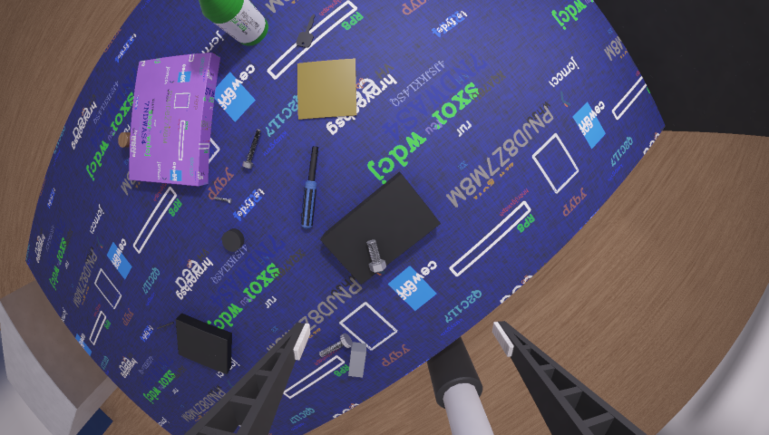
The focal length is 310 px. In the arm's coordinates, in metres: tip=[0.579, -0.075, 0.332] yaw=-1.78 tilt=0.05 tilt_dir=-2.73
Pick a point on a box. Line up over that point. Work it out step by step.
Box: at (381, 224)
Going straight down, the gripper lands at: (385, 217)
Error right in the image: about -0.004 m
Error up in the image: about -0.008 m
Image right, in the arm's axes = (cos(yaw), sin(yaw)) = (cos(-1.78), sin(-1.78)) = (-0.208, -0.978)
Image up, in the arm's axes = (-sin(yaw), cos(yaw)) = (0.978, -0.208)
Move = error right * image right + error up * image up = -0.004 * (-0.208, -0.978) + (-0.008) * (0.978, -0.208) = (-0.007, 0.006) m
New position = tip + move = (0.579, -0.075) + (-0.007, 0.006) = (0.572, -0.069) m
Length of the move = sqrt((-0.007)^2 + 0.006^2) = 0.009 m
Lined up before the move (within 0.02 m)? 0.009 < 0.02, so yes
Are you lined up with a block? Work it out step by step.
Block: at (357, 359)
Going straight down, the gripper lands at: (385, 217)
Error right in the image: about -0.042 m
Error up in the image: about -0.233 m
Image right, in the arm's axes = (cos(yaw), sin(yaw)) = (cos(-1.78), sin(-1.78)) = (-0.208, -0.978)
Image up, in the arm's axes = (-sin(yaw), cos(yaw)) = (0.978, -0.208)
Move = error right * image right + error up * image up = -0.042 * (-0.208, -0.978) + (-0.233) * (0.978, -0.208) = (-0.219, 0.090) m
New position = tip + move = (0.579, -0.075) + (-0.219, 0.090) = (0.360, 0.015) m
Length of the move = sqrt((-0.219)^2 + 0.090^2) = 0.237 m
Lined up (within 0.02 m)? 0.237 >= 0.02, so no
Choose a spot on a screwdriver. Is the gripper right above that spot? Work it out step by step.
Screwdriver: at (309, 192)
Going straight down, the gripper lands at: (385, 217)
Error right in the image: about -0.099 m
Error up in the image: about 0.030 m
Image right, in the arm's axes = (cos(yaw), sin(yaw)) = (cos(-1.78), sin(-1.78)) = (-0.208, -0.978)
Image up, in the arm's axes = (-sin(yaw), cos(yaw)) = (0.978, -0.208)
Move = error right * image right + error up * image up = -0.099 * (-0.208, -0.978) + 0.030 * (0.978, -0.208) = (0.050, 0.091) m
New position = tip + move = (0.579, -0.075) + (0.050, 0.091) = (0.629, 0.016) m
Length of the move = sqrt(0.050^2 + 0.091^2) = 0.104 m
Lined up (within 0.02 m)? 0.104 >= 0.02, so no
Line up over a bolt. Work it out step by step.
Bolt: at (375, 257)
Going straight down, the gripper lands at: (385, 217)
Error right in the image: about -0.012 m
Error up in the image: about -0.049 m
Image right, in the arm's axes = (cos(yaw), sin(yaw)) = (cos(-1.78), sin(-1.78)) = (-0.208, -0.978)
Image up, in the arm's axes = (-sin(yaw), cos(yaw)) = (0.978, -0.208)
Move = error right * image right + error up * image up = -0.012 * (-0.208, -0.978) + (-0.049) * (0.978, -0.208) = (-0.045, 0.022) m
New position = tip + move = (0.579, -0.075) + (-0.045, 0.022) = (0.534, -0.053) m
Length of the move = sqrt((-0.045)^2 + 0.022^2) = 0.050 m
Lined up before the move (within 0.02 m)? 0.050 >= 0.02, so no
